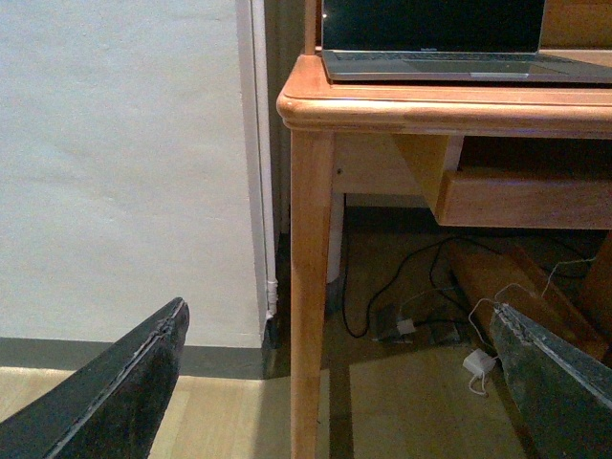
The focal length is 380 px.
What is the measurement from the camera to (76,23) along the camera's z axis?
1.782 feet

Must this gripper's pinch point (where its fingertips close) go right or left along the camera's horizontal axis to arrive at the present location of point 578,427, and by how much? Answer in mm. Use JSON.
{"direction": "right", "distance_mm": 44}

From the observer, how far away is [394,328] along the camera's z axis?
1.09 meters

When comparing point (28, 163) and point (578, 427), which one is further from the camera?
point (28, 163)

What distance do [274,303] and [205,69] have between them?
555mm

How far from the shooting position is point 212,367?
36.74 inches

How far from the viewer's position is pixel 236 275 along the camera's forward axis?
2.587 feet

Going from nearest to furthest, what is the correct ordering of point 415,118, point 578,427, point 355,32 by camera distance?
point 578,427 < point 415,118 < point 355,32

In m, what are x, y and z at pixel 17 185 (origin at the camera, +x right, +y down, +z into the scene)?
(-0.517, -0.088, 0.678)

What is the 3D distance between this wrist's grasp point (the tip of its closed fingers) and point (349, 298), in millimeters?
1146

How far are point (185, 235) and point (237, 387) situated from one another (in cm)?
42.6

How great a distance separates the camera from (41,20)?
54.2 centimetres

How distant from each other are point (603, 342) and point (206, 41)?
112.5 cm

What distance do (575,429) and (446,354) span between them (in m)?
1.05

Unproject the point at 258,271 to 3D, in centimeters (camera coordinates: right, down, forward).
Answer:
(-9.9, 7.6, 80.5)

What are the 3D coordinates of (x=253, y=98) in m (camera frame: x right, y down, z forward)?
(-0.086, -0.229, 0.636)

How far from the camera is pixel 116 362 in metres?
0.07

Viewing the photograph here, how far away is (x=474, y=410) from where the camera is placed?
2.914ft

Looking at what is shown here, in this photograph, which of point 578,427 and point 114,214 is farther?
point 114,214

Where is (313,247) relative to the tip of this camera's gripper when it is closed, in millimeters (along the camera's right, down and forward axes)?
(-1, -9, 286)

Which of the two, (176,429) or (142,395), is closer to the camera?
(142,395)

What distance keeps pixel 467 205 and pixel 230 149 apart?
0.43m

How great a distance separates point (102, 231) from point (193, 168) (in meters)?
0.23

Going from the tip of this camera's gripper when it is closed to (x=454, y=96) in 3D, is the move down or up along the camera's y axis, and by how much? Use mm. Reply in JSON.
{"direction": "up", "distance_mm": 135}

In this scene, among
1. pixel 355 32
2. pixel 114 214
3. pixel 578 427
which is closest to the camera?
pixel 578 427

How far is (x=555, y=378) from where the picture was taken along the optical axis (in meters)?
0.08

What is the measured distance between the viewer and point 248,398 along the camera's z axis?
90.6cm
